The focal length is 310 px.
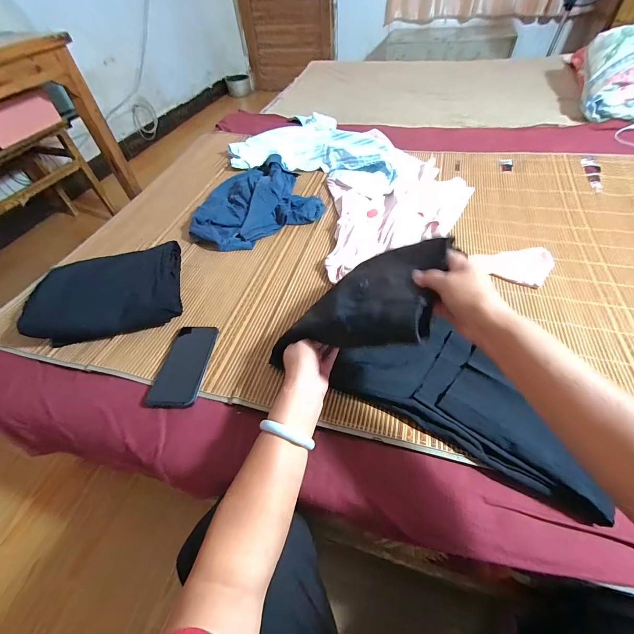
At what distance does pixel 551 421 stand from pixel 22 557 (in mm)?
1127

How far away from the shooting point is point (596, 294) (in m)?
0.62

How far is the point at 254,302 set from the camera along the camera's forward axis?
63.2 centimetres

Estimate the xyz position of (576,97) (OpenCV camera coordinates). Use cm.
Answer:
(102.1, -86.1, 120.3)

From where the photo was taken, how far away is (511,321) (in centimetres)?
30.1

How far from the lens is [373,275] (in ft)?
1.53

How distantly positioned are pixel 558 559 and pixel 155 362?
64.1 cm

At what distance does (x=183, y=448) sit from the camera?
462 millimetres

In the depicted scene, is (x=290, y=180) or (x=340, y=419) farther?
(x=290, y=180)

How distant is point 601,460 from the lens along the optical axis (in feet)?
0.86

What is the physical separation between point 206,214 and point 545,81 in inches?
61.74

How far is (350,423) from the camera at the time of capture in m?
0.45

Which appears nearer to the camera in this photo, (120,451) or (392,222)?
(120,451)

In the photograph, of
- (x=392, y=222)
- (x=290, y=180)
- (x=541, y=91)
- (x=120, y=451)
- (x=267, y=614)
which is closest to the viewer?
(x=267, y=614)

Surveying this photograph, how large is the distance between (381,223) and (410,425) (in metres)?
0.52

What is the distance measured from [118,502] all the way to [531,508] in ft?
3.02

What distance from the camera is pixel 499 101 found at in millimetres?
1297

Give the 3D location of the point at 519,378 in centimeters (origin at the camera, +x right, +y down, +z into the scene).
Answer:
(20.2, 6.1, 30.6)

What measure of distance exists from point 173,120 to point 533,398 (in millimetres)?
2663

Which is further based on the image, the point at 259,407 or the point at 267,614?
the point at 259,407

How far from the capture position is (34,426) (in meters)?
0.50

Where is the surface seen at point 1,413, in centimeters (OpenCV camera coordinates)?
(-51.7, 15.9, 50.2)

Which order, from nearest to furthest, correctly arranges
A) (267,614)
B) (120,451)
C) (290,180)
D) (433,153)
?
1. (267,614)
2. (120,451)
3. (290,180)
4. (433,153)
